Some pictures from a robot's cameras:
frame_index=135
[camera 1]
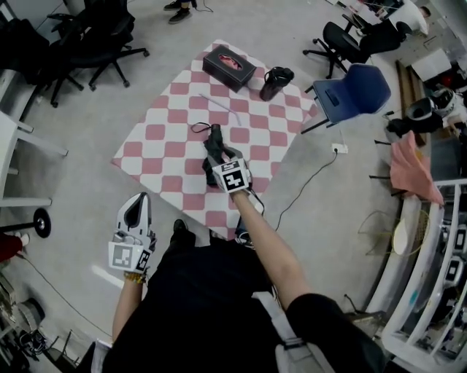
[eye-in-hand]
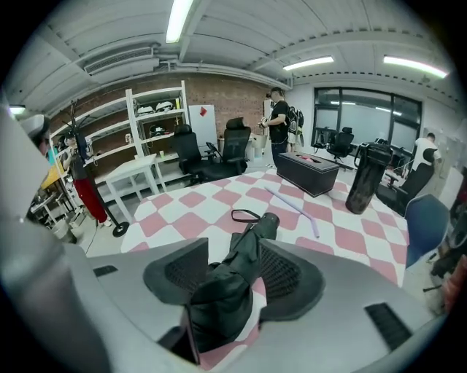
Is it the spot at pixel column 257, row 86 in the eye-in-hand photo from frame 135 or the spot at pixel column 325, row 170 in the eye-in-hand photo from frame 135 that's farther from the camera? The spot at pixel column 257, row 86 in the eye-in-hand photo from frame 135.
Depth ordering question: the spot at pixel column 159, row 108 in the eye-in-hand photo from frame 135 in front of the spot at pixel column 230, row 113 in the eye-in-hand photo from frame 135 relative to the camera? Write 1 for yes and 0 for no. 1
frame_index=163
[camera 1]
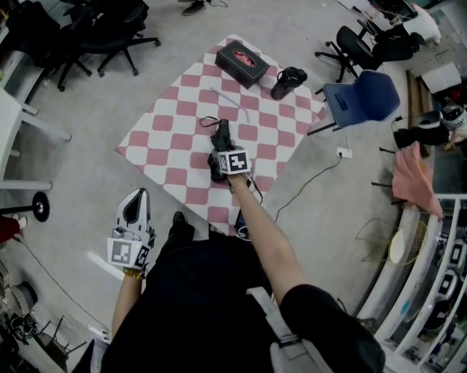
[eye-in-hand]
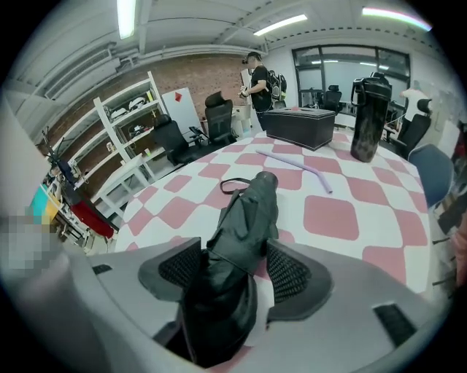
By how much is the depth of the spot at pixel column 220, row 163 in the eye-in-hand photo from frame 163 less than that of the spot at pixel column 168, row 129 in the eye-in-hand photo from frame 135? 1.93 m.
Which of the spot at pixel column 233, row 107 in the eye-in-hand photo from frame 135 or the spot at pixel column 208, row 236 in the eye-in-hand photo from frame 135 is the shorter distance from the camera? The spot at pixel column 208, row 236 in the eye-in-hand photo from frame 135.
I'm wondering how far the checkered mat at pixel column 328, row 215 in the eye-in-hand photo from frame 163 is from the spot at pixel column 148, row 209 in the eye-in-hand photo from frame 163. 0.37 m.
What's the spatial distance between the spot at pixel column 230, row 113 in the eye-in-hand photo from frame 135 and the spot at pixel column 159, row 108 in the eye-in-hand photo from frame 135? 1.96 m.
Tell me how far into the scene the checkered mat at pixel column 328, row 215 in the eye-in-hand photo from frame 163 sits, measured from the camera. 0.13 m.
